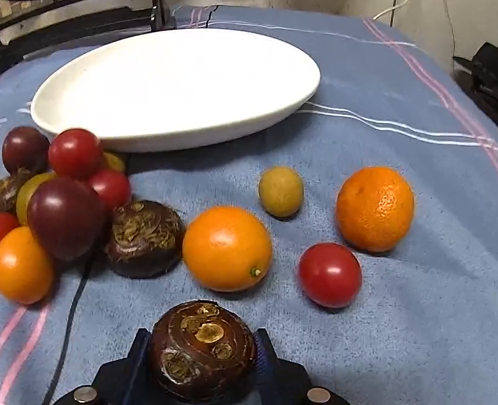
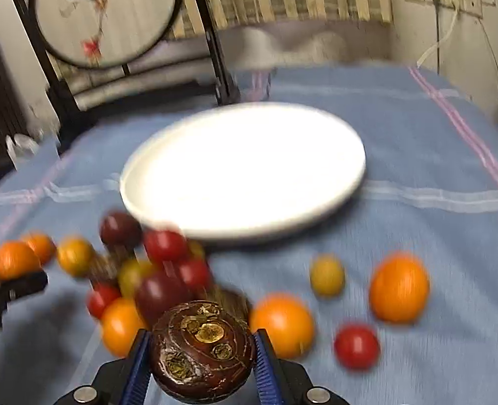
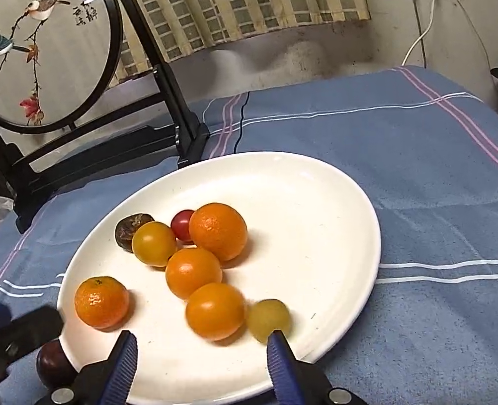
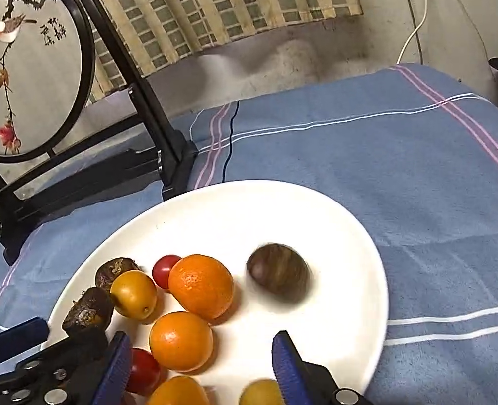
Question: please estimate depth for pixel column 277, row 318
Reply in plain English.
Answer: The camera sees pixel column 277, row 318 at a depth of 7.4 inches.

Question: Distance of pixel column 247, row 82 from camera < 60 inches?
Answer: yep

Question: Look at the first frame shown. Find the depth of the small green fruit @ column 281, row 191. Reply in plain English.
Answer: The camera's distance to the small green fruit @ column 281, row 191 comes out to 6.3 inches.

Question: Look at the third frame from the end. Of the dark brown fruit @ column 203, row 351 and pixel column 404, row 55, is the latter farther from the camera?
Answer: yep

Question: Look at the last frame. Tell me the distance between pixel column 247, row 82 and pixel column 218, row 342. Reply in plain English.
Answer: The actual distance between pixel column 247, row 82 and pixel column 218, row 342 is close to 37.7 inches.

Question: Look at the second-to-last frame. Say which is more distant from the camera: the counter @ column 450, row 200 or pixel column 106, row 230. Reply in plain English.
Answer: As for the counter @ column 450, row 200 and pixel column 106, row 230, the farther away is pixel column 106, row 230.

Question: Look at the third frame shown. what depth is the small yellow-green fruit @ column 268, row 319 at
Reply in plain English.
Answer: The camera's distance to the small yellow-green fruit @ column 268, row 319 comes out to 6.3 inches.

